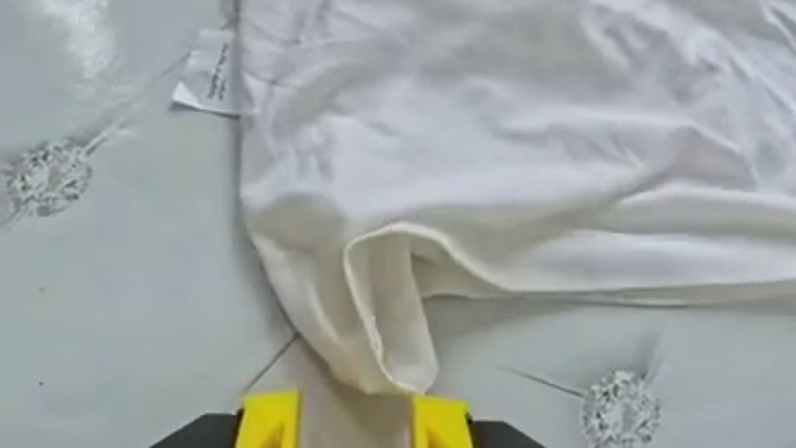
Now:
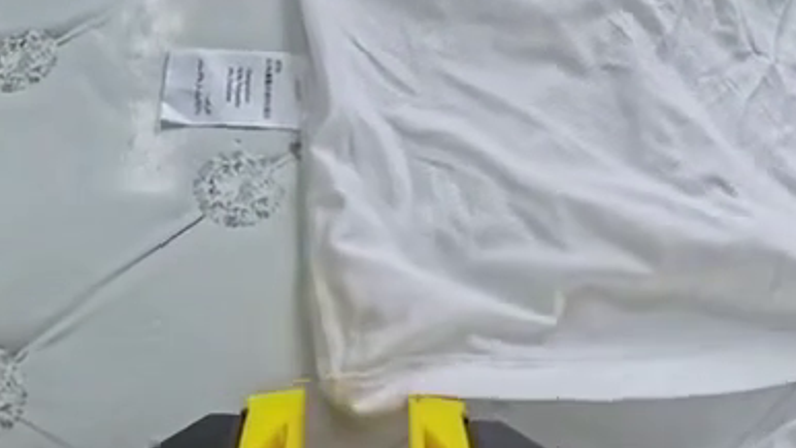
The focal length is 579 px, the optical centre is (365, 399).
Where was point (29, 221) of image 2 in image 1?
[115, 366]
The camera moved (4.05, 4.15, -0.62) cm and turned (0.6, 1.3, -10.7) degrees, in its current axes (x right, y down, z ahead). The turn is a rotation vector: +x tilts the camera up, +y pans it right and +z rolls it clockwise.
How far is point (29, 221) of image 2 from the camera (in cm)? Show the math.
Match in image 1: (115, 366)
Lens distortion: too large to triangulate
Depth ~ 19.2 cm
